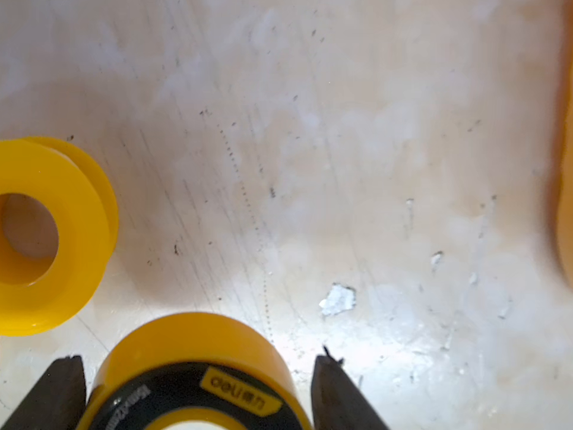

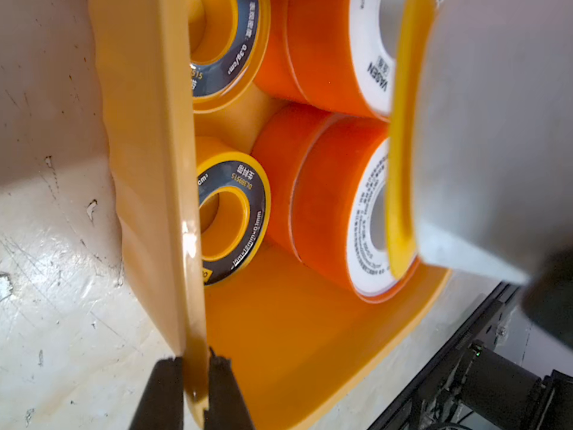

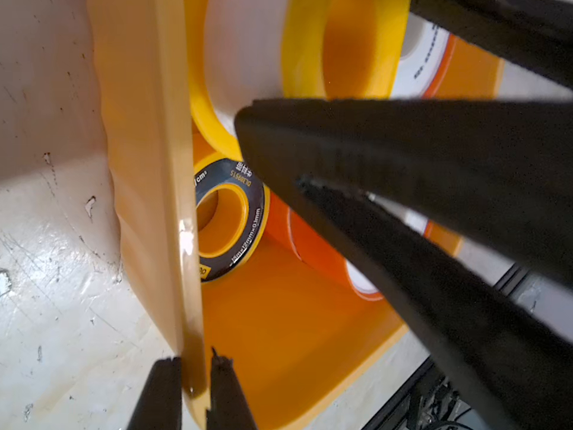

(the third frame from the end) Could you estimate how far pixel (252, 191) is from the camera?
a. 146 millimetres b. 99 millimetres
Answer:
a
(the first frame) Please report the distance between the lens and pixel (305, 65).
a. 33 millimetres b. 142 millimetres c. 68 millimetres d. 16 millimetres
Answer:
b
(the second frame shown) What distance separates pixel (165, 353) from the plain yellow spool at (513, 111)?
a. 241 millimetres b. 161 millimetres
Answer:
b
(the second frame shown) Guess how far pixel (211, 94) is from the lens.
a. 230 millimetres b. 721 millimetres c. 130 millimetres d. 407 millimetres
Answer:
c
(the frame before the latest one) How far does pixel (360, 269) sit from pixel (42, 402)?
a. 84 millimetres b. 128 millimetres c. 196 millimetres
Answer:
b
